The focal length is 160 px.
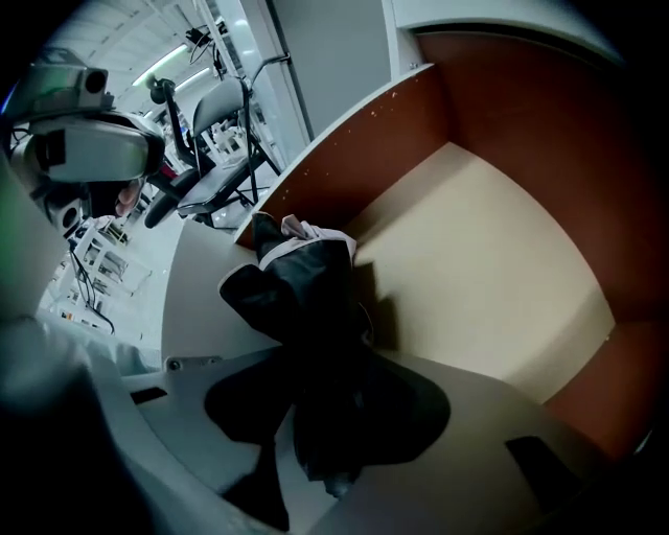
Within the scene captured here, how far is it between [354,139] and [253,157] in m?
0.651

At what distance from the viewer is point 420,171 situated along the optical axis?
0.157m

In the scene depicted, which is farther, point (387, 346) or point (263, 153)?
point (263, 153)

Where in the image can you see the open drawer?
(492,262)

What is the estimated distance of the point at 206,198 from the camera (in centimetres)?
51.9

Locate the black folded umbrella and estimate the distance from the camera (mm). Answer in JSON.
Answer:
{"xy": [309, 298], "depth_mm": 97}

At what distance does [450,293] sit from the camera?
0.387ft

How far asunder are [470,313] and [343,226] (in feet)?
0.551

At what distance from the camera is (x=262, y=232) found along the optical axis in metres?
0.114

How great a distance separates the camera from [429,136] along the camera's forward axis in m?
0.131

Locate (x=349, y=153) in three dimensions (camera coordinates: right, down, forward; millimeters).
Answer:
(16, -110, 129)

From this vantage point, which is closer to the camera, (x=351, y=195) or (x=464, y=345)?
(x=464, y=345)

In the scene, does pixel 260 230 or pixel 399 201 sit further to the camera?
pixel 399 201

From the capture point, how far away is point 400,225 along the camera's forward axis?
0.159 m

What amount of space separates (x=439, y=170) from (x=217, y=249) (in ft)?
0.828

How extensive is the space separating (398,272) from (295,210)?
0.405 feet

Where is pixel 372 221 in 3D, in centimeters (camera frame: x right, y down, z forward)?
(4.7, -5.8, 18.1)

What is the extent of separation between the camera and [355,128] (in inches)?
4.39

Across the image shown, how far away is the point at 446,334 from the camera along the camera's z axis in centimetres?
11.1
